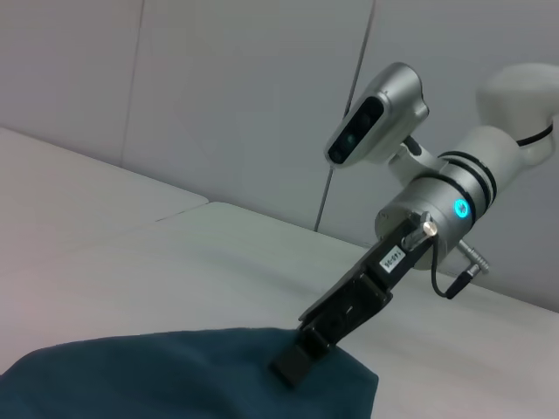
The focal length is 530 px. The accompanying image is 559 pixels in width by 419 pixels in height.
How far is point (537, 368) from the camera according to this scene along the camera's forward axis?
0.572 m

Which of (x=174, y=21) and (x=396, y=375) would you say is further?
(x=174, y=21)

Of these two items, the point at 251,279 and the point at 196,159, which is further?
the point at 196,159

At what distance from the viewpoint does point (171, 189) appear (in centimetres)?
91.5

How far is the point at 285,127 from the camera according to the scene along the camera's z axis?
86.2 cm

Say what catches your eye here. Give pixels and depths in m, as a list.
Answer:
- shirt [175, 381]: 0.370 m

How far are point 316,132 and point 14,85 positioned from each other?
23.38 inches

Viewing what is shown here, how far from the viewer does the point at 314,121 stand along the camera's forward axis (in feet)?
2.772

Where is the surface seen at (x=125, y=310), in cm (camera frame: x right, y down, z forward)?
(-13.6, 9.0, 49.2)

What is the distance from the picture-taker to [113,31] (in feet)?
3.051

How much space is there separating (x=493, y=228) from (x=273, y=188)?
0.345 meters

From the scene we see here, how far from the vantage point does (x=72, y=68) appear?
971 millimetres

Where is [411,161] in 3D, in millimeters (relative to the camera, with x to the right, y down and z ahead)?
(123, -47, 476)

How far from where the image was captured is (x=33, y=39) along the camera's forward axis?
0.984 metres

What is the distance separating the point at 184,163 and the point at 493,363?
59.1 centimetres

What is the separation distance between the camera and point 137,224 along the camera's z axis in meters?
0.715

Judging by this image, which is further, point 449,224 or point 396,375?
point 396,375

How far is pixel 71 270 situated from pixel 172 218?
240 mm
